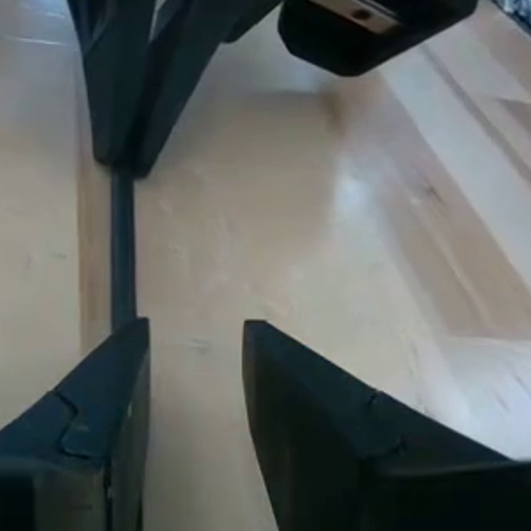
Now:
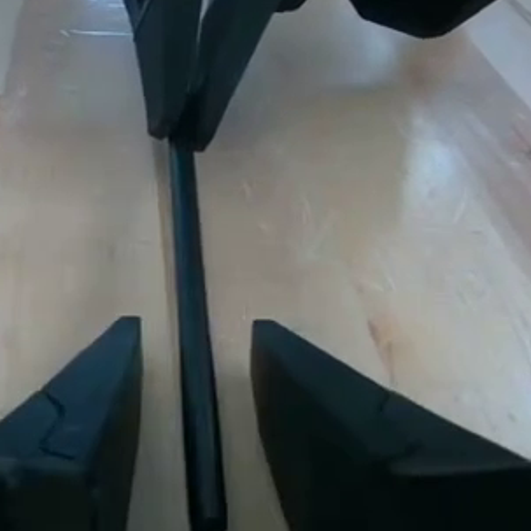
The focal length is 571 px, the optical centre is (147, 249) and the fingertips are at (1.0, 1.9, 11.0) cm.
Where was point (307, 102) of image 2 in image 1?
[229, 122]
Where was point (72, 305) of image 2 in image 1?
out of view
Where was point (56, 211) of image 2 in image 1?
out of view
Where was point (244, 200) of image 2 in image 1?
[160, 220]
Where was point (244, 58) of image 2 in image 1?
[185, 94]
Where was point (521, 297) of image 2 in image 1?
[413, 326]
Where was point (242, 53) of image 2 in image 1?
[184, 90]
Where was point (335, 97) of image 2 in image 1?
[255, 119]
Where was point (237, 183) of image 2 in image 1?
[155, 202]
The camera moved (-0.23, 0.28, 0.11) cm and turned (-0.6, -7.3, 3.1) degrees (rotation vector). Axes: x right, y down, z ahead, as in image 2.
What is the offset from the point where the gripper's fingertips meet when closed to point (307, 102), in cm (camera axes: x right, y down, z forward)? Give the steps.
Match in image 1: (229, 122)
Lens distortion: small
With the camera's turn undone = (229, 122) rotated by (0.6, 7.3, -3.1) degrees = (298, 106)
Parallax in x = 298 − 307 = -9 px, too small to triangulate
Estimated depth ≈ 17.8 cm
Right of the camera = (x − centre x) × depth / focal length = (307 − 147) × 17.8 / 571 = 5.0 cm
Down from the camera = (y − centre y) × depth / focal length = (102 − 249) × 17.8 / 571 = -4.6 cm
Offset = (right, down, depth) − fingertips = (5.0, -4.6, 17.8) − (1.0, 1.9, 11.0) = (4.0, -6.5, 6.8) cm
Would closing now pinch that exact spot? no
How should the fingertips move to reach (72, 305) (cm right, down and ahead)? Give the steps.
Match in image 1: out of view, so can't triangulate
Estimated depth ≈ 11.9 cm
Right of the camera = (x − centre x) × depth / focal length = (72 − 147) × 11.9 / 571 = -1.6 cm
Down from the camera = (y − centre y) × depth / focal length = (305 − 249) × 11.9 / 571 = 1.2 cm
Offset = (right, down, depth) − fingertips = (-1.6, 1.2, 11.9) − (1.0, 1.9, 11.0) = (-2.6, -0.7, 0.9) cm
Would closing now pinch that exact spot? maybe
